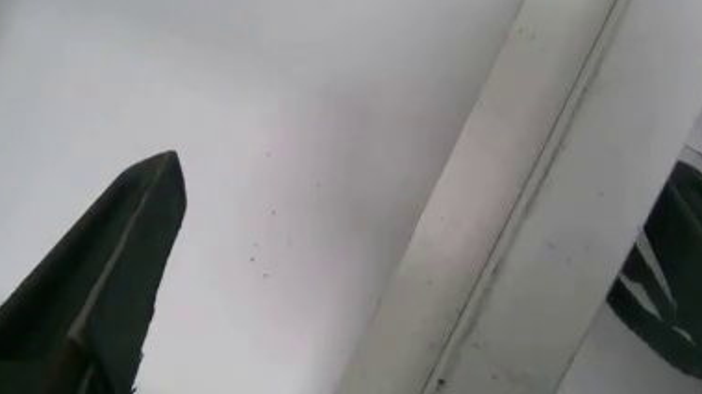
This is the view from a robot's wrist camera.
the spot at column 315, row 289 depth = 28.7 cm
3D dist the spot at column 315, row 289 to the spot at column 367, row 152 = 6.9 cm
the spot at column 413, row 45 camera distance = 27.3 cm
